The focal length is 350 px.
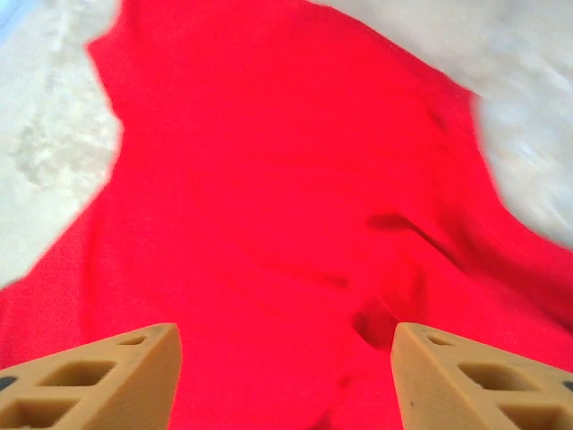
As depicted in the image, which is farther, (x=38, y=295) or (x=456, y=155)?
(x=38, y=295)

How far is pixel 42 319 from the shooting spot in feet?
1.351

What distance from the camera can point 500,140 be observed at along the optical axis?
231 mm

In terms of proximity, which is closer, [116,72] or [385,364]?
[385,364]

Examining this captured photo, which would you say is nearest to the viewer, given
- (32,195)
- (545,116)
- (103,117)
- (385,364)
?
(545,116)

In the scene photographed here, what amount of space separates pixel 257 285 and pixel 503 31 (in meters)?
0.255

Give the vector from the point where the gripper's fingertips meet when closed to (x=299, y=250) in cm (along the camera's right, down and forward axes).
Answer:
(1.2, -0.3, 19.3)

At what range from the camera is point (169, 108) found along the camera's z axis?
1.087 feet

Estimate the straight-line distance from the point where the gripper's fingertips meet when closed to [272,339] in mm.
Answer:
214

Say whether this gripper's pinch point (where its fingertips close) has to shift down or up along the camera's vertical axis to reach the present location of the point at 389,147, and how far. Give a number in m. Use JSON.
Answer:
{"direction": "up", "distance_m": 0.081}

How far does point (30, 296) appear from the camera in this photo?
0.420 meters

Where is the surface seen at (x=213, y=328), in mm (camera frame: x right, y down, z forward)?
(-64, 104, 318)

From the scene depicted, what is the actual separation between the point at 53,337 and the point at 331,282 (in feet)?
1.130

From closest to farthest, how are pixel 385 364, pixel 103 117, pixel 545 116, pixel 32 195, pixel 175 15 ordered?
1. pixel 545 116
2. pixel 385 364
3. pixel 175 15
4. pixel 103 117
5. pixel 32 195

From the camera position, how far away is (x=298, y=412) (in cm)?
28.4

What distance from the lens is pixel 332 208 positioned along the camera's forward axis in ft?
0.891

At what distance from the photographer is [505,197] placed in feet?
0.757

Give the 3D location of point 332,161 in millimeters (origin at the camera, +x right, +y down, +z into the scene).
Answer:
(37, -39, 270)

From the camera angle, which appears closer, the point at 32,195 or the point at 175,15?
the point at 175,15

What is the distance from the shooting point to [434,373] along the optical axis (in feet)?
0.229

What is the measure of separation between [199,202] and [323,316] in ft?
0.487

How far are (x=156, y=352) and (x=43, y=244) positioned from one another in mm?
422

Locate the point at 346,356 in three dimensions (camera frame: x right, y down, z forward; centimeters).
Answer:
(4.7, 10.9, 26.7)

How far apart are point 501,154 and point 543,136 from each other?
0.025 meters

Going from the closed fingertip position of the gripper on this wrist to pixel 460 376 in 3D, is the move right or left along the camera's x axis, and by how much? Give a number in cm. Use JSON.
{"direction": "right", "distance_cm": 3.2}

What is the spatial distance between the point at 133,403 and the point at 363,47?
266 mm

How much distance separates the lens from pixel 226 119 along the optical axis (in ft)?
1.000
